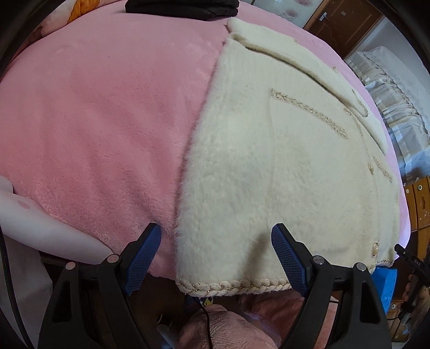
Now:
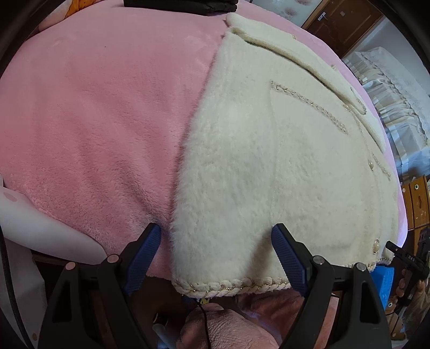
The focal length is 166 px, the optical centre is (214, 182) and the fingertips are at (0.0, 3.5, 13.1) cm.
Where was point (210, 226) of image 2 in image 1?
[211, 233]
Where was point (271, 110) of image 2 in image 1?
[270, 119]
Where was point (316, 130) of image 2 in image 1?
[315, 137]
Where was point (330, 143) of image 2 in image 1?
[328, 149]
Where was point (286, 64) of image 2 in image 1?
[286, 69]
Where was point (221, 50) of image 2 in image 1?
[221, 58]
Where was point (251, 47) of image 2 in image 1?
[252, 54]
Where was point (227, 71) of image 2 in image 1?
[227, 82]
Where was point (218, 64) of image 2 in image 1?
[219, 74]
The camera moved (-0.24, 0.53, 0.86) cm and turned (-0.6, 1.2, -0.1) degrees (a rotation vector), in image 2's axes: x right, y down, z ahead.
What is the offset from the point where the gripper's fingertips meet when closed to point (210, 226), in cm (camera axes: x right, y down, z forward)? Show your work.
In image 1: (211, 233)
Lens distortion: small
Without the rotation = (211, 233) rotated by (0.6, -1.2, 0.1) degrees = (207, 231)
Parallax in y = 231 - 226 = 5 px, too small to triangulate
Estimated depth: about 9.3 cm
Right of the camera = (x - centre x) * depth / focal length = (210 - 214) * 9.3 / 166 = -0.2 cm
Down from the camera = (y - centre y) * depth / focal length = (226 - 182) * 9.3 / 166 = 2.5 cm
From the fingertips = (right, down, depth) - fingertips = (-0.2, 2.5, 9.3) - (0.0, 3.5, 13.1) = (-0.2, -1.0, -3.8) cm
Between the fingers? no
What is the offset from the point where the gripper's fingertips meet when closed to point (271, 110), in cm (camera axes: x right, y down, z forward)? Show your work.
In image 1: (270, 119)
Lens distortion: too large to triangulate
Estimated depth: about 13.7 cm
Right of the camera: about 5.2 cm
Down from the camera: about -6.7 cm
From the fingertips = (right, down, depth) - fingertips = (5.2, -6.7, 13.7) - (0.0, 3.5, 13.1) = (5.2, -10.2, 0.6) cm
Between the fingers? no
